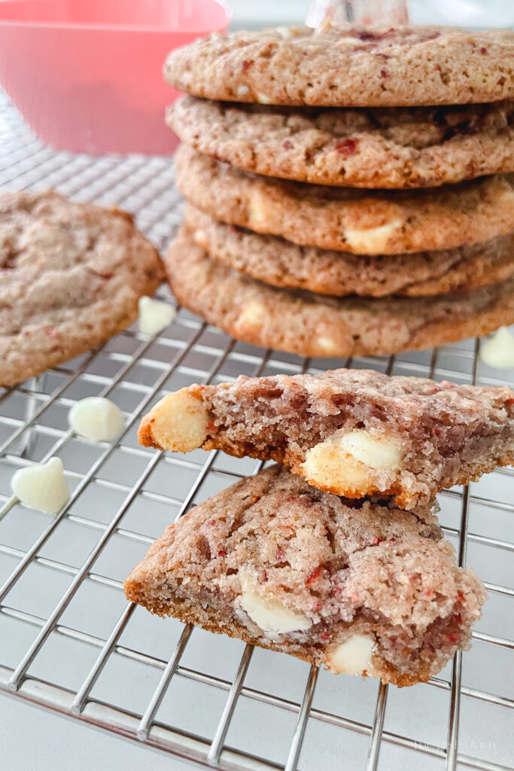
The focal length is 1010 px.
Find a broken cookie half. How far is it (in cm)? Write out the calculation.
Position in the image: (316, 577)
Edge pixels: (153, 546), (479, 611)
Size in pixels = sqrt((479 - 153)^2 + (611 - 546)^2) = 332 px
Real size: about 6.2 cm
Distance from the camera = focal length * real size / size in pixels = 1010 * 6.2 / 332 = 18.9 cm
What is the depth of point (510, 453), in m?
0.20
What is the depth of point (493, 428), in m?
0.20
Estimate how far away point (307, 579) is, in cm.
18.5
